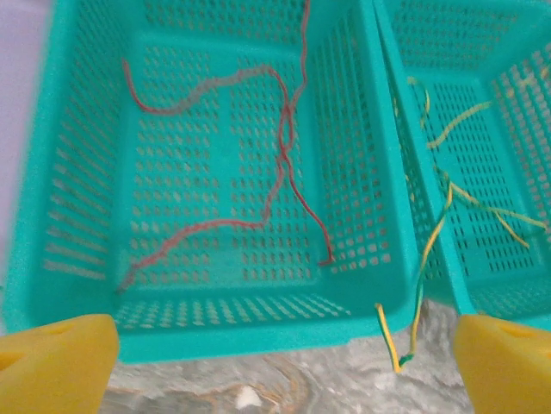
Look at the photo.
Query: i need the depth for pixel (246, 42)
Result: 0.387 m
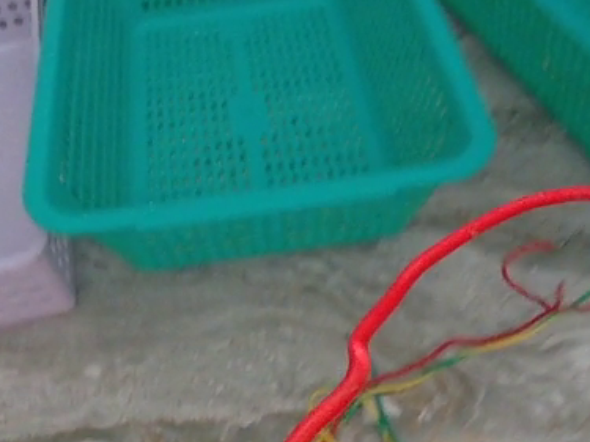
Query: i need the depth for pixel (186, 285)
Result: 0.418 m
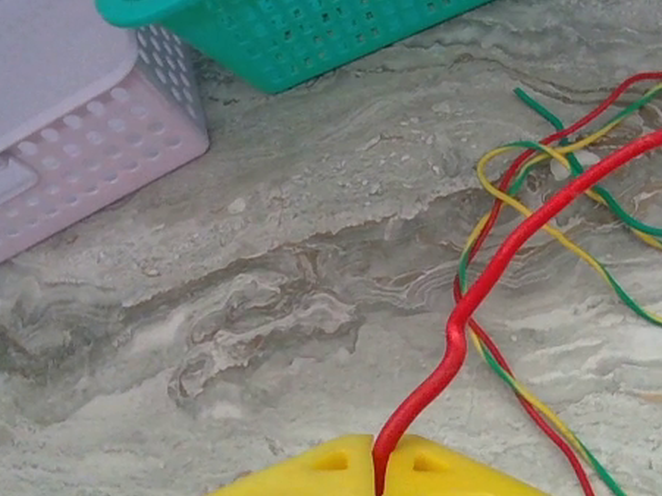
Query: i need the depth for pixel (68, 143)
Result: 0.319 m
